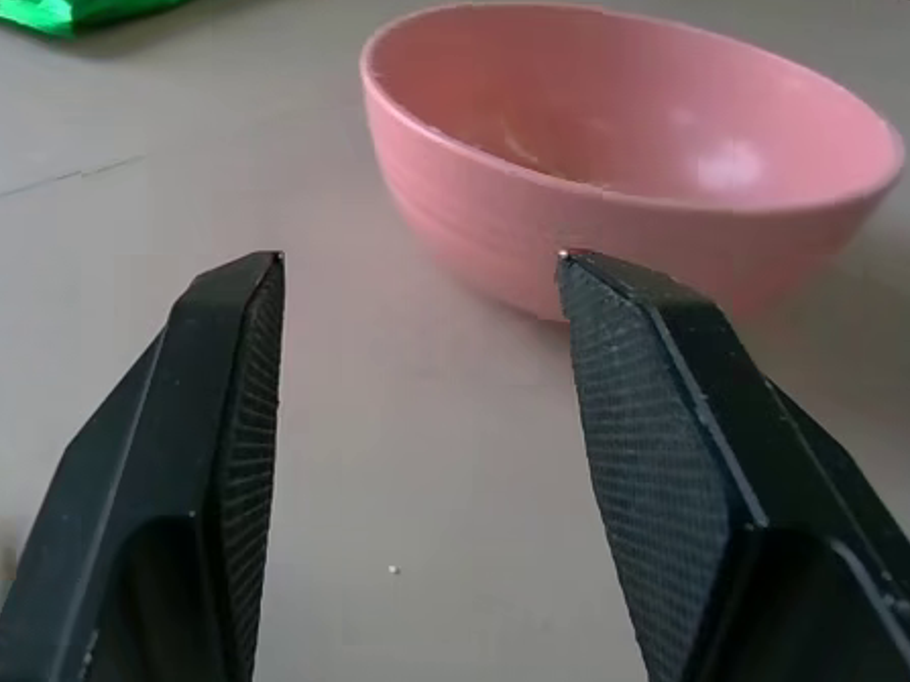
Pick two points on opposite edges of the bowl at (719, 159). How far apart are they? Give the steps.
Physical span ~ 12.6 cm
Edges: (378, 163), (903, 157)
Apparent span = sqrt((903 - 378)**2 + (163 - 157)**2) = 525 px
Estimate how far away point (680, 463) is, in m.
0.066
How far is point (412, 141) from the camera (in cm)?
18.0
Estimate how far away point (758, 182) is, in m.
0.236
